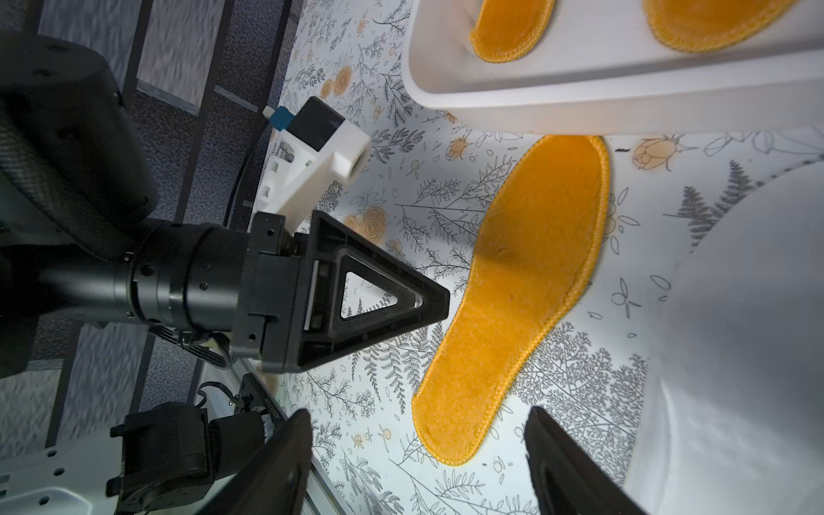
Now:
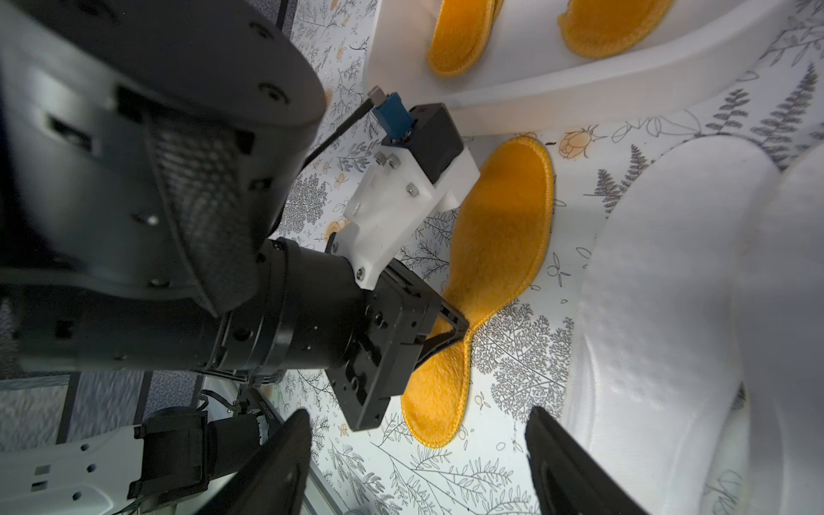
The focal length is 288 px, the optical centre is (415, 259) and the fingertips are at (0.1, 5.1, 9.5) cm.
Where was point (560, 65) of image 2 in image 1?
[641, 56]
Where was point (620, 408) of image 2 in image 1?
[702, 468]
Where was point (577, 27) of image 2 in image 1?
[670, 14]
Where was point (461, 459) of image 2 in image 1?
[496, 494]
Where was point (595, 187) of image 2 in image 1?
[678, 207]
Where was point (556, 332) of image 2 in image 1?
[620, 369]
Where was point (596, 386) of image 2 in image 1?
[672, 439]
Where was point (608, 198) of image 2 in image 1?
[696, 221]
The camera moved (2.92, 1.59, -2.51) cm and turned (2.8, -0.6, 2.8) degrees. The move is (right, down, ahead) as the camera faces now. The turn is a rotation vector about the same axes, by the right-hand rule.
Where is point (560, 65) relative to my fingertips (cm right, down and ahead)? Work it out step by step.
Same point in image 1: (641, 56)
Lens distortion: small
Corrected for the turn = (641, 56) rotated by (-2.8, 0.6, -2.8) degrees = (629, 64)
Parallax in x = 629 - 560 = 69 px
Pixels from centre = 629 - 415 = 214 px
Depth = (focal length * move right - pixels from centre * move ahead) / parallax = (288 * 2.92 - 214 * (-2.51)) / 69 = (840.96 - (-537.14)) / 69 = 1378.1 / 69 = 20.0 cm
Right of the camera: about 10.0 cm
Down from the camera: about -12.6 cm
Offset = (right, down, depth) - fingertips = (10.0, -12.6, 20.0) - (0.1, 5.1, 9.5) = (9.9, -17.7, 10.5) cm
Between the fingers? no
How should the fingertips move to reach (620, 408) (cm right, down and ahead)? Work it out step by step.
Same point in image 1: (702, 468)
Lens distortion: small
Corrected for the turn = (702, 468) rotated by (-2.8, 0.6, -2.8) degrees = (730, 477)
Parallax in x = 730 - 620 = 110 px
Pixels from centre = 730 - 415 = 315 px
Depth = (focal length * move right - pixels from centre * move ahead) / parallax = (288 * 2.92 - 315 * (-2.51)) / 110 = (840.96 - (-790.65)) / 110 = 1631.61 / 110 = 14.8 cm
Right of the camera: about 10.5 cm
Down from the camera: about 7.1 cm
Offset = (right, down, depth) - fingertips = (10.5, 7.1, 14.8) - (0.1, 5.1, 9.5) = (10.4, 2.0, 5.3) cm
Between the fingers? no
